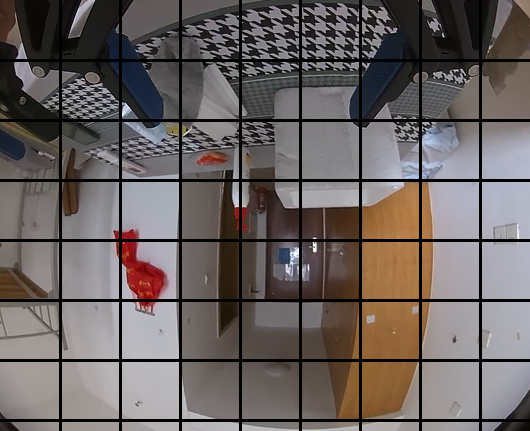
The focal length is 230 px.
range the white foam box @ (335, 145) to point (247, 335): 3.84 metres
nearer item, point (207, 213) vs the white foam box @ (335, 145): the white foam box @ (335, 145)
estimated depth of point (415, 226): 1.36 metres
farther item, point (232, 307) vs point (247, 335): point (247, 335)
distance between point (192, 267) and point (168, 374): 1.00 metres
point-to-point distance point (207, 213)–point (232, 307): 1.53 metres
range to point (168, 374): 1.41 metres
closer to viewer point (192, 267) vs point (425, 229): point (425, 229)
